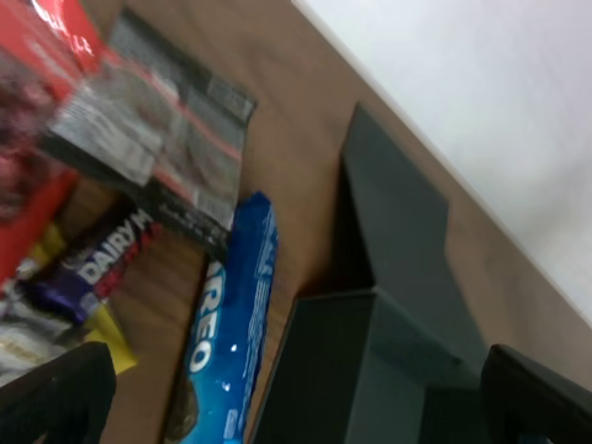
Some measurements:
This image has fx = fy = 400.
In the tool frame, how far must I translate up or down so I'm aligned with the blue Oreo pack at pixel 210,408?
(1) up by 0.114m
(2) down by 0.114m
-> (2) down by 0.114m
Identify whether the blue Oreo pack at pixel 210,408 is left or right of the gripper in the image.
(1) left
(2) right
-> (1) left
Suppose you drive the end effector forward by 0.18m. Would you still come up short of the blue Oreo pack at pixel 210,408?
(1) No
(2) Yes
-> (1) No
